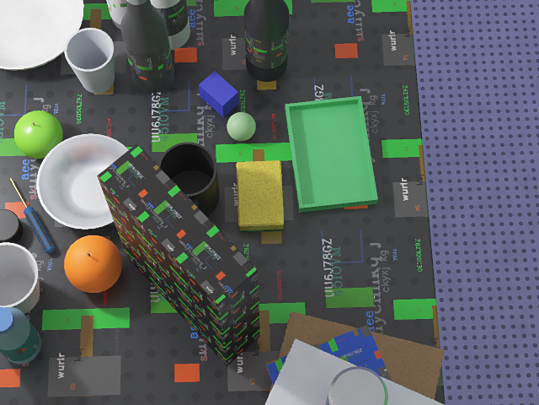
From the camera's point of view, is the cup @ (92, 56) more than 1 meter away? Yes.
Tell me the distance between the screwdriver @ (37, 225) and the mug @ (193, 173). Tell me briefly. Straight-line distance, the screwdriver @ (37, 225) to the mug @ (193, 173): 0.22 meters.
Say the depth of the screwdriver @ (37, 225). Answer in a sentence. The z-distance from the camera to the screwdriver @ (37, 225) is 1.52 meters.
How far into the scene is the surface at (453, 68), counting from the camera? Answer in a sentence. The range from the camera to the surface at (453, 68) is 2.54 meters.
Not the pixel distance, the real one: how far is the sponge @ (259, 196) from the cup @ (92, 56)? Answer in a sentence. The cup @ (92, 56) lies at a distance from the sponge @ (259, 196) of about 0.32 meters.
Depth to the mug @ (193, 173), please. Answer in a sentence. From the lens, the mug @ (193, 173) is about 1.56 meters away.
